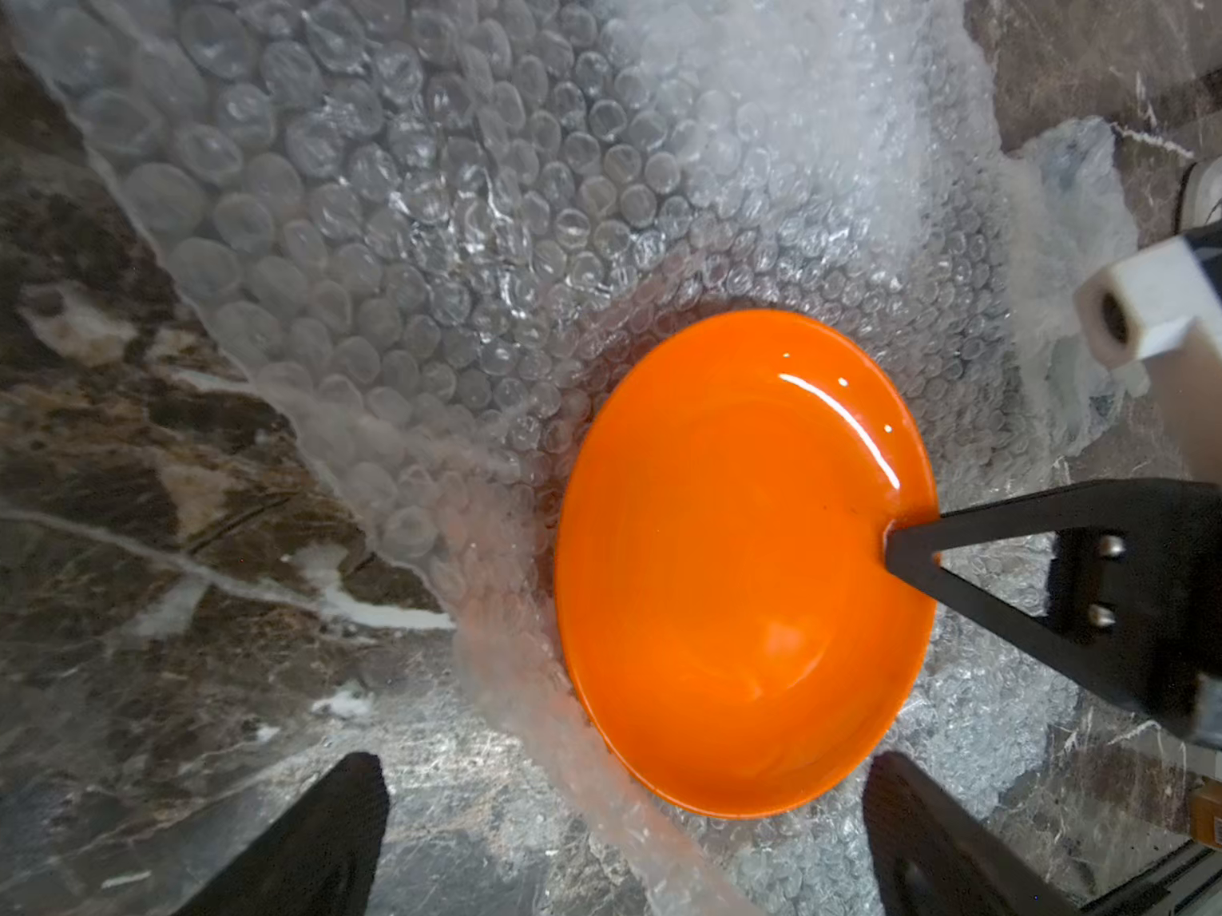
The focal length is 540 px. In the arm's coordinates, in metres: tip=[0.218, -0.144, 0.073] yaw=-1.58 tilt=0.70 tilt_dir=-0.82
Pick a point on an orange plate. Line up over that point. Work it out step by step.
Orange plate: at (747, 636)
Spot straight below the gripper: (498, 670)
Gap right in the image ≈ 0.085 m
Gap up in the image ≈ -0.002 m
Image right, in the arm's axes = (cos(yaw), sin(yaw)) = (cos(-1.58), sin(-1.58)) = (-0.009, -1.000)
Image up, in the arm's axes = (-sin(yaw), cos(yaw)) = (1.000, -0.009)
Move = gap right × image right + gap up × image up = 0.085 × (-0.009, -1.000) + (-0.002) × (1.000, -0.009) = (-0.003, -0.085) m
New position = tip + move = (0.218, -0.144) + (-0.003, -0.085) = (0.215, -0.229) m
Distance to move = √((-0.003)² + (-0.085)²) = 0.085 m
Lined up already (within 0.02 m)? 0.085 ≥ 0.02, so no
